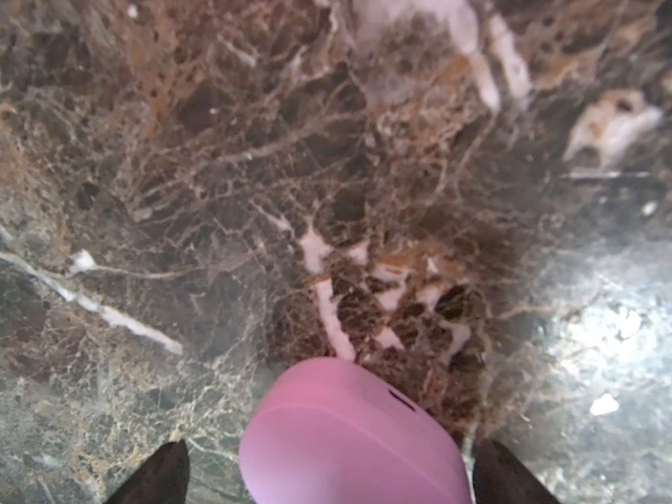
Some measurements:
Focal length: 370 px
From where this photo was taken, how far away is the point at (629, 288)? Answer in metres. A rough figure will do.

0.08 metres.

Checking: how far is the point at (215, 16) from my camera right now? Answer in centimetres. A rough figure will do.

9 centimetres from the camera.

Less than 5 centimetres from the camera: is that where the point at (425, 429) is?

no

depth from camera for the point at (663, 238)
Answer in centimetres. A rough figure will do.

8 centimetres or so.

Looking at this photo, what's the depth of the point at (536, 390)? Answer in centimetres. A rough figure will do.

I'd say 9 centimetres.

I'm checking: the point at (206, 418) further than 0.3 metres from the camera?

no

